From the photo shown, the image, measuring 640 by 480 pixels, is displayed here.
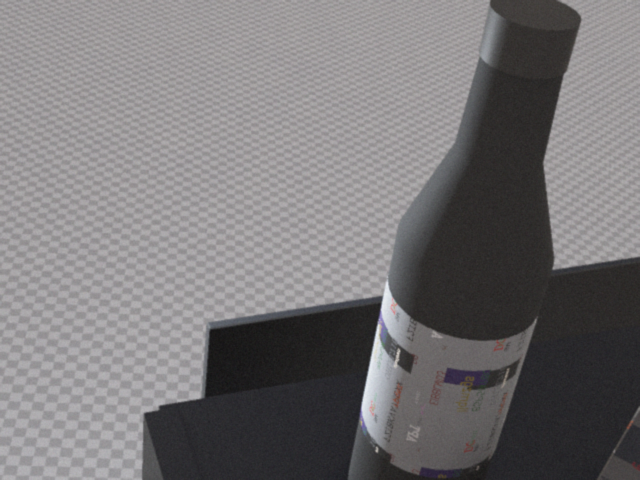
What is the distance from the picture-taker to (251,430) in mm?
472

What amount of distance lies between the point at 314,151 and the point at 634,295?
93.43 inches

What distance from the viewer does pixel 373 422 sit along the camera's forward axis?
1.354ft

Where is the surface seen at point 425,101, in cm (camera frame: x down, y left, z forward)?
(-50.5, -38.5, 362.7)

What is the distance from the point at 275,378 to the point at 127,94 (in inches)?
107.98

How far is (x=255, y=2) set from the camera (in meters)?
4.19

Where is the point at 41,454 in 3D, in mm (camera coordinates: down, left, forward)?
(449, 583, 2084)

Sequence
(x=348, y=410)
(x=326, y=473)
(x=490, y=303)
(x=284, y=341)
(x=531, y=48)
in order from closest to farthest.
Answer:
(x=531, y=48), (x=490, y=303), (x=326, y=473), (x=348, y=410), (x=284, y=341)

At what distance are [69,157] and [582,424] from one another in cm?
270.7

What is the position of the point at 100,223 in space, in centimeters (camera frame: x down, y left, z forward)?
(-4.6, 61.2, 277.5)

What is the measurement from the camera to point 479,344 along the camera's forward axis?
0.37 metres

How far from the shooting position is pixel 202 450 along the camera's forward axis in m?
0.46

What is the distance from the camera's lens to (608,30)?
440.7cm

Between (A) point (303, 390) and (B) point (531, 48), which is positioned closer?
(B) point (531, 48)

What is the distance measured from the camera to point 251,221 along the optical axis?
2871mm

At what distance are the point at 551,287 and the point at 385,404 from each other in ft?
1.61

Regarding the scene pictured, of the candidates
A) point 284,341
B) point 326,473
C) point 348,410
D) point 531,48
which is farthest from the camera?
point 284,341

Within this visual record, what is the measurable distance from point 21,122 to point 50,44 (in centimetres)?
58.4

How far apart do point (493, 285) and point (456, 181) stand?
39 millimetres

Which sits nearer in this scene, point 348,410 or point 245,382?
point 348,410

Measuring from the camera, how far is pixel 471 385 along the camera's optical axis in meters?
0.38

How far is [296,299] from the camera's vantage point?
8.546 feet

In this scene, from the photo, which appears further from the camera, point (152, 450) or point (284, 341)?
point (284, 341)
